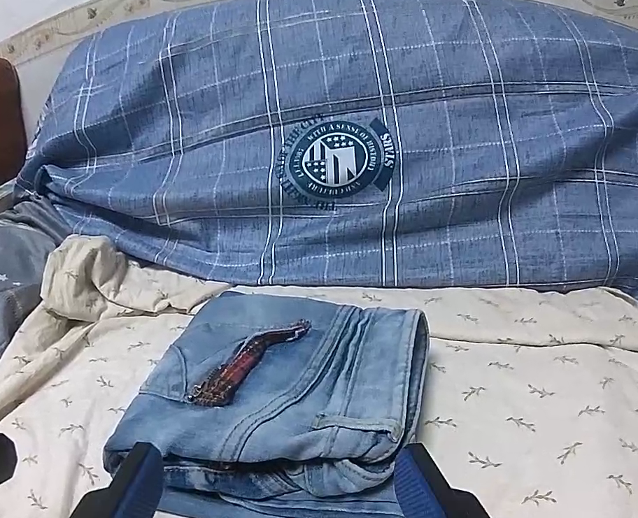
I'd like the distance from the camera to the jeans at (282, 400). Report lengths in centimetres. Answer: 27.3 centimetres
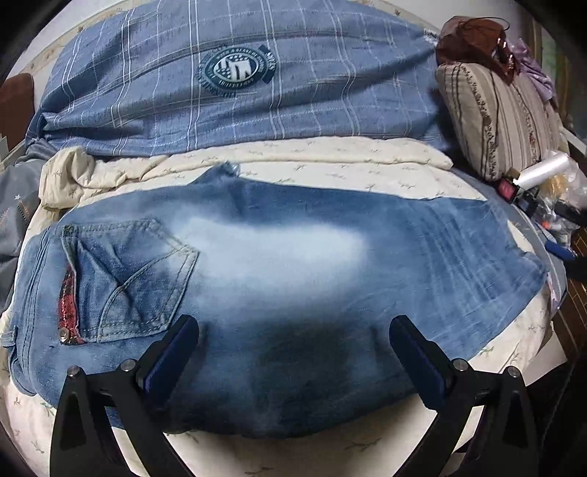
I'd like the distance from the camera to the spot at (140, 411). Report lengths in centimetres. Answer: 4.1 centimetres
